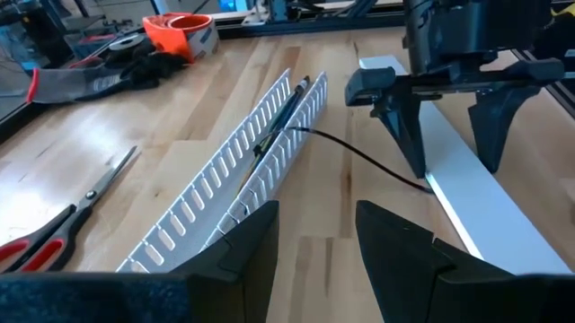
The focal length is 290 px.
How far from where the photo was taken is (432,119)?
1.070 ft

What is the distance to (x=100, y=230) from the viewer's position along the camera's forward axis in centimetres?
27.6

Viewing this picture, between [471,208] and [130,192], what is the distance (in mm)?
326

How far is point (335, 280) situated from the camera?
0.700ft

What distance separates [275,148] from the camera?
26.7 centimetres

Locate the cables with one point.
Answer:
(286, 111)

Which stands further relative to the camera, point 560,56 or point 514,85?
point 560,56

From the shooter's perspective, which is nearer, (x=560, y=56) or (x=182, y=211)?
(x=182, y=211)

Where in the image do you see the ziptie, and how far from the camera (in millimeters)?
(364,156), 301 millimeters

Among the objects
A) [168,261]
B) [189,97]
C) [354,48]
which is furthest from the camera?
[354,48]

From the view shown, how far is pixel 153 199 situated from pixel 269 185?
0.416 feet

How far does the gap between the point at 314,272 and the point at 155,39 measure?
1.727ft

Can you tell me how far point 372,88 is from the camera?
0.243 m

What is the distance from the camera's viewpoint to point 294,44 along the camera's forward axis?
0.537m

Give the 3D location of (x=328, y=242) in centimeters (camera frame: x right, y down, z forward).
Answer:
(3.2, 6.4, 23.7)

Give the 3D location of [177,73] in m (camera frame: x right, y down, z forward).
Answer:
(-0.199, -0.161, 0.514)

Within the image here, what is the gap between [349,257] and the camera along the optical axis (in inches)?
8.87

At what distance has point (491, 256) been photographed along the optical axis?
20.5cm

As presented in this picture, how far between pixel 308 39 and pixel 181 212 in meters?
0.432
